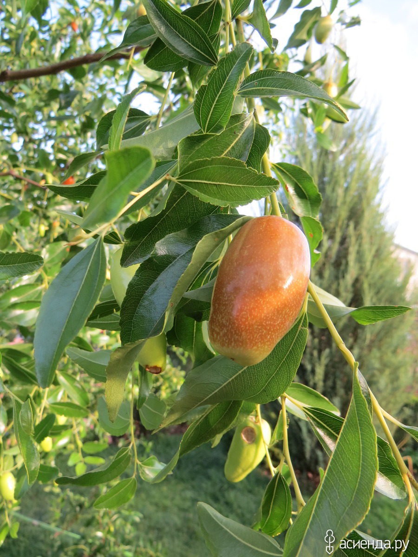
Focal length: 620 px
Operator: Checking: how far is the glossy green leaf at (67, 307) from my camera right now?
[A] 4 inches
[B] 2 inches
[C] 6 inches
[D] 1 inch
Robot: [C] 6 inches
Operator: how far away is the glossy green leaf at (67, 307) from the brown-orange jujube fruit at (258, 289)
[A] 1 inch
[B] 4 inches
[C] 2 inches
Robot: [C] 2 inches
Operator: what is distance of the green unripe jujube fruit at (153, 343) to the camera
[A] 8 inches
[B] 15 inches
Robot: [A] 8 inches
Operator: At what distance from the camera does the brown-orange jujube fruit at (258, 289) appear?
[A] 2 inches
[B] 3 inches
[C] 7 inches
[D] 4 inches
Robot: [C] 7 inches
Operator: In three-dimensional space, how far apart are pixel (273, 88) and pixel (251, 261) (inches)? Roughly is fine.
Robot: 2 inches.
Operator: distance camera pixel (179, 198)
[A] 23 inches
[B] 39 inches
[C] 8 inches
[D] 13 inches
Robot: [C] 8 inches
Operator: What is the distance between the camera and pixel (291, 239)?
[A] 5 inches
[B] 7 inches
Robot: [B] 7 inches
Operator: depth of pixel (251, 261)
[A] 7 inches
[B] 14 inches
Robot: [A] 7 inches
